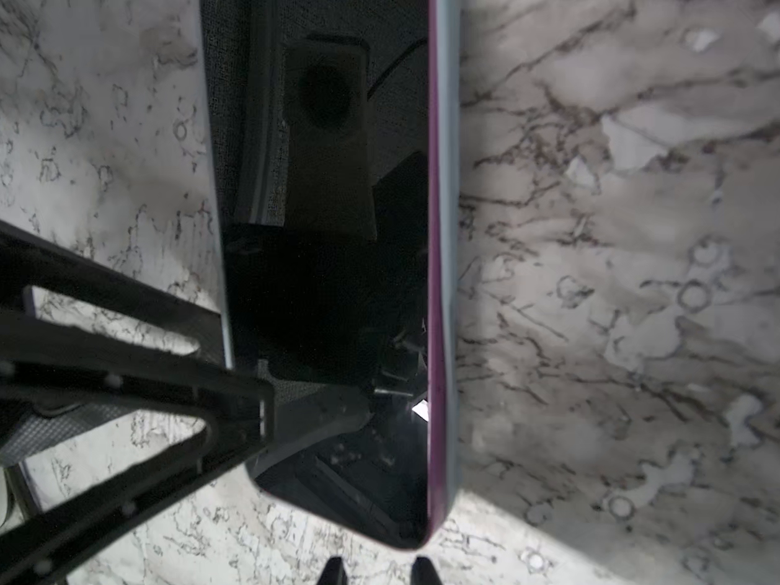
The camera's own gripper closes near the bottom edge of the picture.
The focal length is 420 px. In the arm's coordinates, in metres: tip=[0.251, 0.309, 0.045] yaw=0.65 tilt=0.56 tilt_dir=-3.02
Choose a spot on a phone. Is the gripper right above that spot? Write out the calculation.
Phone: at (357, 272)
Going straight down, the gripper lands at: (416, 525)
Gap right in the image ~ -0.019 m
Gap up in the image ~ 0.064 m
Image right, in the arm's axes = (cos(yaw), sin(yaw)) = (cos(0.65), sin(0.65)) = (0.796, 0.605)
Image up, in the arm's axes = (-sin(yaw), cos(yaw)) = (-0.605, 0.796)
Move = gap right * image right + gap up * image up = -0.019 * (0.796, 0.605) + 0.064 * (-0.605, 0.796) = (-0.054, 0.039) m
Goal = tip + move = (0.251, 0.309) + (-0.054, 0.039) = (0.197, 0.348) m
Distance to move = sqrt((-0.054)**2 + 0.039**2) = 0.067 m
Lined up (within 0.02 m)? 0.067 >= 0.02, so no
